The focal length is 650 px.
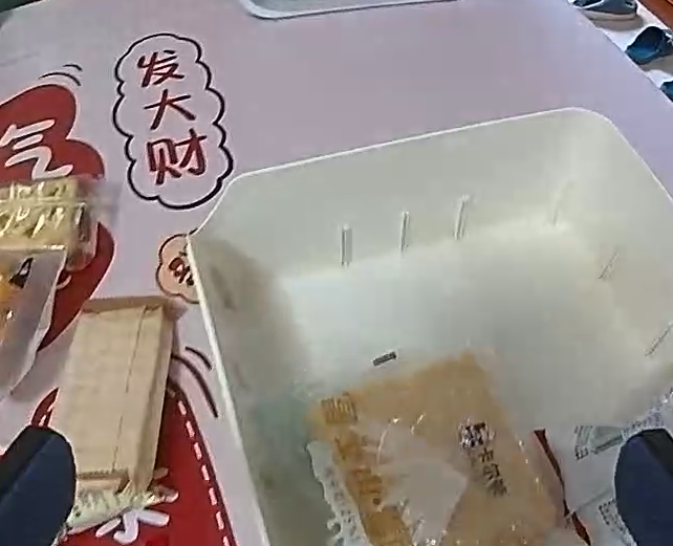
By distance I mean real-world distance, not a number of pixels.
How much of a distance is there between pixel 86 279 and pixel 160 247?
0.170 ft

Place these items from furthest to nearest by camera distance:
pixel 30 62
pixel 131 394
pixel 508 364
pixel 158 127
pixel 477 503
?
pixel 30 62
pixel 158 127
pixel 508 364
pixel 131 394
pixel 477 503

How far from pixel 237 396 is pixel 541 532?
0.152 meters

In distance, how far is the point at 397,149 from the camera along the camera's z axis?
32.7 cm

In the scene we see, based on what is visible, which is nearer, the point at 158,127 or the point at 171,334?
the point at 171,334

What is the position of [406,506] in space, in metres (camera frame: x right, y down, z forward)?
(0.030, 0.101, 0.265)

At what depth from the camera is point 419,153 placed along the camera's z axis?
0.333m

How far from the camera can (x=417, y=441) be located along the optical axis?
28.8 cm

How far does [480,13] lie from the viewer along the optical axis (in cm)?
55.8

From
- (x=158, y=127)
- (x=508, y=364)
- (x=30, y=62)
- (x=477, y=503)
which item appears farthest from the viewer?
(x=30, y=62)

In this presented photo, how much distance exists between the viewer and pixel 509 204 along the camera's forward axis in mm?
386

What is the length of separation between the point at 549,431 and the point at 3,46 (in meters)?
0.578

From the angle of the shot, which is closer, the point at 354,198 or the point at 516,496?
the point at 516,496

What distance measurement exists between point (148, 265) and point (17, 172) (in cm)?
15.1

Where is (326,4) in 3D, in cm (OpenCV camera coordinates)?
(-0.9, -24.1, 54.5)

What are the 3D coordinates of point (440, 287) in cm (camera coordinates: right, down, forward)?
(6.1, 0.9, 37.3)

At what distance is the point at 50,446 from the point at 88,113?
43.4 centimetres

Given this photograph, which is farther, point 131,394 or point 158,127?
point 158,127

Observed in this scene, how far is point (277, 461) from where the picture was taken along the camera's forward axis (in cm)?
30.1

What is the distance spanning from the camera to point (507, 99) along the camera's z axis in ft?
1.582

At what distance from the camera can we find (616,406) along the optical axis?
0.327 meters

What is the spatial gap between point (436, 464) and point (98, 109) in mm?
378

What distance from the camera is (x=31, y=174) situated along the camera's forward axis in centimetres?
43.8
